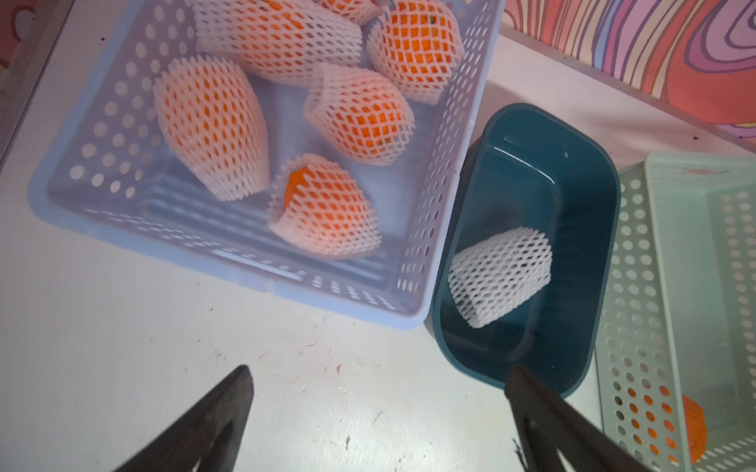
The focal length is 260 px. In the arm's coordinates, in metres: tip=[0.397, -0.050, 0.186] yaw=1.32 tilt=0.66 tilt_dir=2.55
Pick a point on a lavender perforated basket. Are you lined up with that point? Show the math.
Lavender perforated basket: pixel (246, 283)
Where the gripper would land if lowered straight down: (335, 314)
Offset right in the image ~ -0.065 m
Offset up in the image ~ 0.031 m
Image right, in the arm's axes = (cos(yaw), sin(yaw)) = (cos(1.32), sin(1.32)) = (0.248, 0.969)
Image up, in the arm's axes = (-sin(yaw), cos(yaw)) = (-0.969, 0.248)
Move = offset right * image right + offset up * image up = -0.065 * (0.248, 0.969) + 0.031 * (-0.969, 0.248) = (-0.046, -0.055) m
Goal = tip + move = (0.397, -0.050) + (-0.046, -0.055) = (0.351, -0.105) m
Length of the move = sqrt((-0.046)**2 + (-0.055)**2) = 0.072 m
Lined up (within 0.02 m)? 0.072 >= 0.02, so no
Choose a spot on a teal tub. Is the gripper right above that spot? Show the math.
Teal tub: pixel (605, 229)
Where the gripper would land if lowered straight down: (335, 314)
Offset right in the image ~ 0.264 m
Offset up in the image ~ 0.077 m
Image right, in the arm's axes = (cos(yaw), sin(yaw)) = (cos(1.32), sin(1.32)) = (0.248, 0.969)
Image up, in the arm's axes = (-sin(yaw), cos(yaw)) = (-0.969, 0.248)
Move = offset right * image right + offset up * image up = 0.264 * (0.248, 0.969) + 0.077 * (-0.969, 0.248) = (-0.009, 0.275) m
Goal = tip + move = (0.397, -0.050) + (-0.009, 0.275) = (0.388, 0.225) m
Length of the move = sqrt((-0.009)**2 + 0.275**2) = 0.275 m
Lined up (within 0.02 m)? 0.275 >= 0.02, so no
